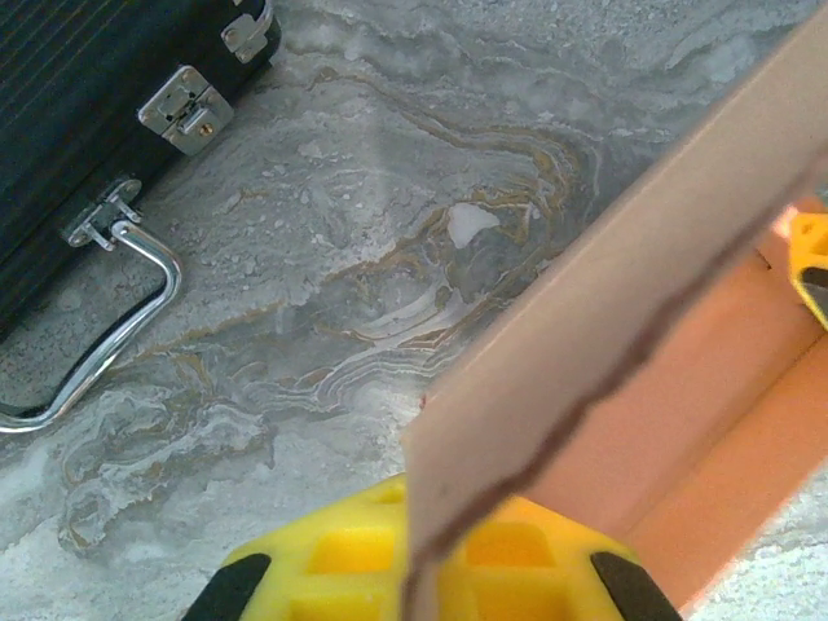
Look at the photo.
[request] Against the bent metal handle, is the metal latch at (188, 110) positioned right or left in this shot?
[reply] right
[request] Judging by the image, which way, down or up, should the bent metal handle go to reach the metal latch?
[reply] up
